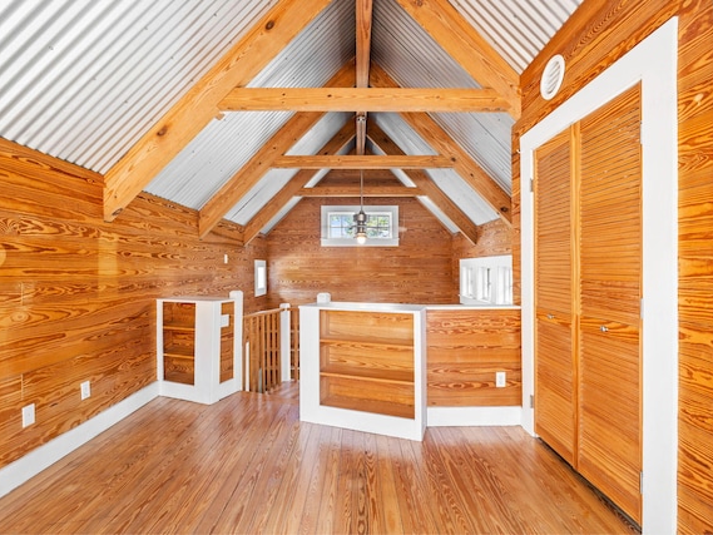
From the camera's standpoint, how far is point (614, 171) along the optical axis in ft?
6.44

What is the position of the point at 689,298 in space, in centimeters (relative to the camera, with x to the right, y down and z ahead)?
(134, 13, 153)

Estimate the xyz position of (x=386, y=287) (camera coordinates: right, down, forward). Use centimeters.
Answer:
(60, 40, 766)

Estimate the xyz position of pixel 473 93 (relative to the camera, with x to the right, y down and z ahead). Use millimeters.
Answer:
(924, -1380, 3026)

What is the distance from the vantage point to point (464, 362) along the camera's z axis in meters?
3.10

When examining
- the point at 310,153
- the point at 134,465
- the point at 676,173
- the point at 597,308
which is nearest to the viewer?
the point at 676,173

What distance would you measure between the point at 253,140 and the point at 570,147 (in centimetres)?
326

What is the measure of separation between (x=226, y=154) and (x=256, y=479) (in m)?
3.23

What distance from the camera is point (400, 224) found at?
7.65 metres

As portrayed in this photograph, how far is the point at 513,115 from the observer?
3.04m

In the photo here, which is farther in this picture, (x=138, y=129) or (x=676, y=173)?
(x=138, y=129)

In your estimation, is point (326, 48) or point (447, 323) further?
point (326, 48)

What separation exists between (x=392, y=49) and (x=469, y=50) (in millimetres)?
1279

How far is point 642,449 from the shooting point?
5.88 ft

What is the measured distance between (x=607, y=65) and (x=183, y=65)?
267 cm

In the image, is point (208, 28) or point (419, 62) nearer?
point (208, 28)

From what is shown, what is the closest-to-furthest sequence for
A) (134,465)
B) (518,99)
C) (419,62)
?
1. (134,465)
2. (518,99)
3. (419,62)

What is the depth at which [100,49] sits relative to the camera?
220 centimetres

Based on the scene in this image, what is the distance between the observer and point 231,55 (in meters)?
2.92

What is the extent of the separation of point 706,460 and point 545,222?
1.57 m

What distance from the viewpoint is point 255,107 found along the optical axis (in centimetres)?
298

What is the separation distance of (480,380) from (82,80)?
341 centimetres

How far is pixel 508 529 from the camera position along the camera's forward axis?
1894mm
